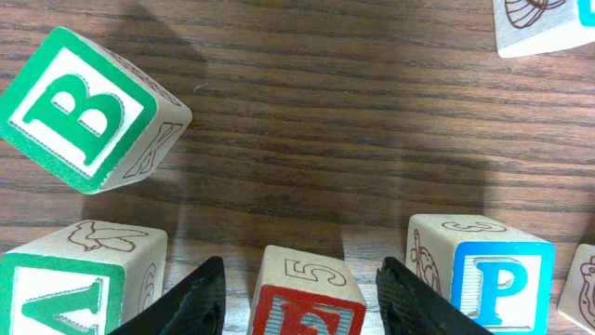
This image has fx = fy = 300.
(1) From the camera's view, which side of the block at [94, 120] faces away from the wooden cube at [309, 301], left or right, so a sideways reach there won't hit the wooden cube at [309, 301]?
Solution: left
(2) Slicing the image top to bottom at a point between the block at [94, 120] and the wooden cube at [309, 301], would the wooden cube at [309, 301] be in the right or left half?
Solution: right
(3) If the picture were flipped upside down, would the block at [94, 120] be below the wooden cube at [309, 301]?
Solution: yes
